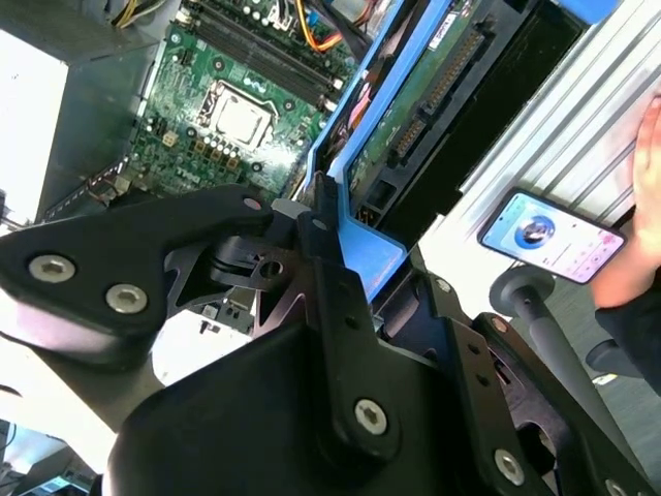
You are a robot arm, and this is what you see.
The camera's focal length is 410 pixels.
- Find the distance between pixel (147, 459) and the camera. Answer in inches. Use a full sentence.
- In this image, the depth of pixel (147, 459) is roughly 2.1 inches.
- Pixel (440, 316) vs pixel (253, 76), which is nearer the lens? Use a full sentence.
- In this photo, of pixel (440, 316) and pixel (253, 76), the one closer to the camera is pixel (440, 316).
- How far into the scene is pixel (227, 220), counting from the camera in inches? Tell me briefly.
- The range from the camera to pixel (227, 220) is 3.9 inches.
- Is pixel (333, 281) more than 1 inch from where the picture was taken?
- Yep.
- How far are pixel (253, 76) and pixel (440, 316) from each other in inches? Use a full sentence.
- Pixel (440, 316) lies at a distance from pixel (253, 76) of about 13.7 inches.
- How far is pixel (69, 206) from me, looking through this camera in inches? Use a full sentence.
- From where the picture was taken, pixel (69, 206) is about 14.3 inches away.
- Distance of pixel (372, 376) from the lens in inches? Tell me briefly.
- From the lens, pixel (372, 376) is about 2.9 inches away.
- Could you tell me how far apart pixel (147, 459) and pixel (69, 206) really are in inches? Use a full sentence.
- The direct distance between pixel (147, 459) and pixel (69, 206) works out to 15.0 inches.
